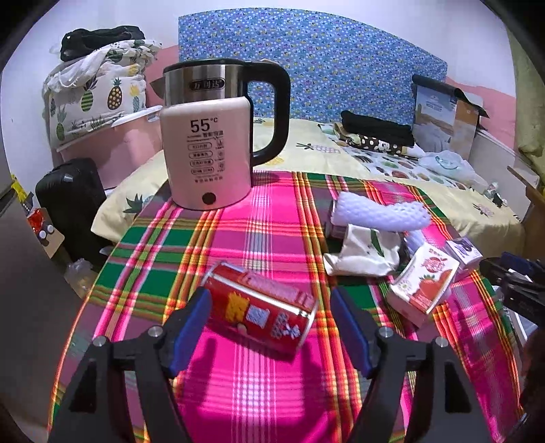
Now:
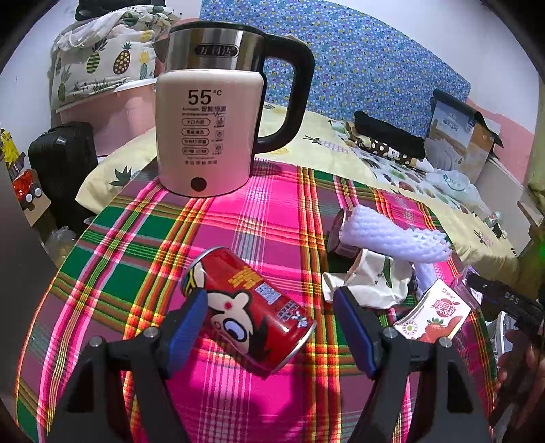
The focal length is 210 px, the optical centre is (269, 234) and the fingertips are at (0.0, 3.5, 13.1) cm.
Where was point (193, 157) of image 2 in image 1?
[201, 176]
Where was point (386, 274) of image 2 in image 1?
[375, 245]
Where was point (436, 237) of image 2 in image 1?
[415, 206]
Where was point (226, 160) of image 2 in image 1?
[229, 175]
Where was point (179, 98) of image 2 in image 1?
[182, 128]
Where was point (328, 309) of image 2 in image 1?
[332, 282]
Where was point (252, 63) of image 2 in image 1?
[237, 90]
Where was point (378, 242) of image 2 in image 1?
[362, 218]
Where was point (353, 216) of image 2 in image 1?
[338, 201]
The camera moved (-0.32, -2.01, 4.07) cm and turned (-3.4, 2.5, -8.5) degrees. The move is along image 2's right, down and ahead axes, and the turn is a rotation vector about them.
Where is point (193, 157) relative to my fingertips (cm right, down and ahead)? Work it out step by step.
Match in image 1: (201, 176)
Lens distortion: small
With the camera's turn undone = (201, 176) rotated by (3.4, -2.5, 8.5) degrees = (200, 151)
Disparity in x = 200 - 193 = 7 px, too small to triangulate
Depth: about 21.4 cm
Right of the camera: about -8.6 cm
Down from the camera: about -8.6 cm
From the fingertips = (right, down, depth) - fingertips = (-8.6, -8.6, 21.4) - (0.0, 3.5, 13.1) = (-8.6, -12.1, 8.3) cm
Between the fingers? no
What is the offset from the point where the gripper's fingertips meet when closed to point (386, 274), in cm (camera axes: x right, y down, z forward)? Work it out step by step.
Match in image 1: (375, 245)
Lens distortion: too large to triangulate
Depth: about 15.8 cm
Right of the camera: about 10.0 cm
Down from the camera: about 3.5 cm
From the fingertips = (right, down, depth) - fingertips = (10.0, 3.5, 15.8) - (0.0, 3.5, 13.1) = (10.0, 0.0, 2.7) cm
Between the fingers? no
